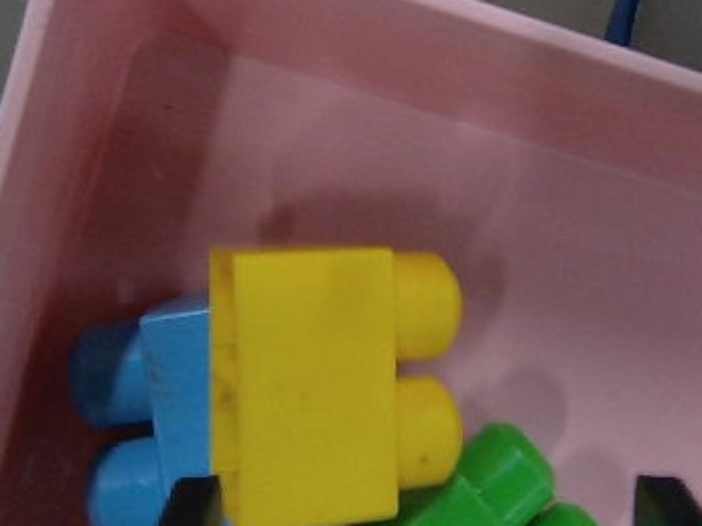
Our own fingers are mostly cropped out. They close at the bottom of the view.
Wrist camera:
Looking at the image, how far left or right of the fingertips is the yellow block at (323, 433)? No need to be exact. Left: 1in.
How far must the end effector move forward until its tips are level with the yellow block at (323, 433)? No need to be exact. Roughly 2in.
